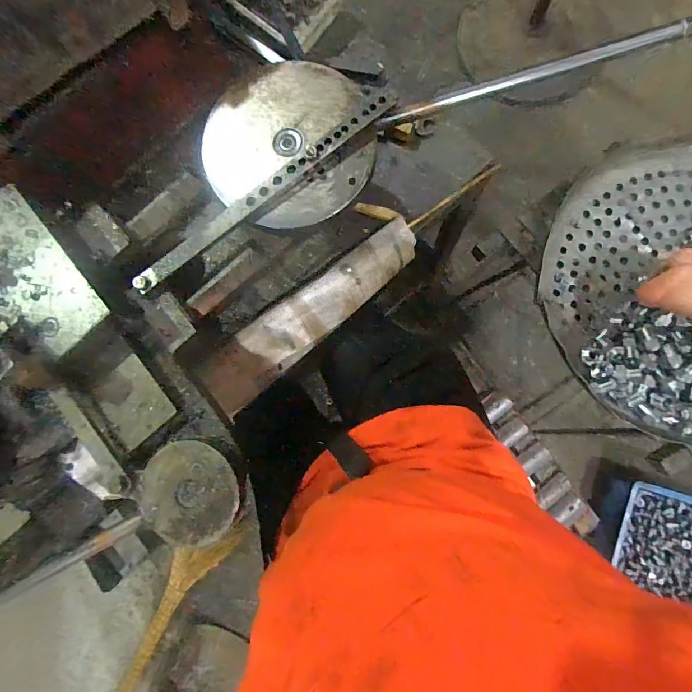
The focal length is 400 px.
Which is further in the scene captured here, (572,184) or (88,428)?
(572,184)

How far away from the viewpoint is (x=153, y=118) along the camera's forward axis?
0.551 meters

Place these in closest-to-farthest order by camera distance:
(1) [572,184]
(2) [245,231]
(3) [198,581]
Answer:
(2) [245,231] → (1) [572,184] → (3) [198,581]

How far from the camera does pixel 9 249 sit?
39.7cm

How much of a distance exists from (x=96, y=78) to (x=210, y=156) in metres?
0.182

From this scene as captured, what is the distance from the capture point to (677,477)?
102.3cm

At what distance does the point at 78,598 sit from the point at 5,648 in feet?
0.726

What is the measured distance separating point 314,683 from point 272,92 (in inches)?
20.55

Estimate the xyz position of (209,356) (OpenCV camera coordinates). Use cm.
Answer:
(-18.0, 1.3, 52.7)

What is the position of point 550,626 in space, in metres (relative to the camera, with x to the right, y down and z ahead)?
(0.094, 0.130, 0.187)

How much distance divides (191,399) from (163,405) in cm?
2.9

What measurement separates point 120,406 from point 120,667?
142.4 centimetres

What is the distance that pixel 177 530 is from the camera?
392 mm

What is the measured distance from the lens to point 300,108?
443 millimetres

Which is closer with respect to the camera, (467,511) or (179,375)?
(467,511)

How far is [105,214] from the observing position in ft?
1.497

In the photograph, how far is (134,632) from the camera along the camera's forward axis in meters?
1.330

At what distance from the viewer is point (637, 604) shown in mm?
205

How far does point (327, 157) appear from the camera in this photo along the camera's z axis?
42.6 centimetres

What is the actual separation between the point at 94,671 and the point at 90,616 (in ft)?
0.538

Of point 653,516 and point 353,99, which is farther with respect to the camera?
point 653,516

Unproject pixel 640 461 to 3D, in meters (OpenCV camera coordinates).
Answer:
(0.788, 0.308, 1.076)

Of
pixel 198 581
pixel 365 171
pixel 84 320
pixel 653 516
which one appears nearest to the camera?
pixel 84 320
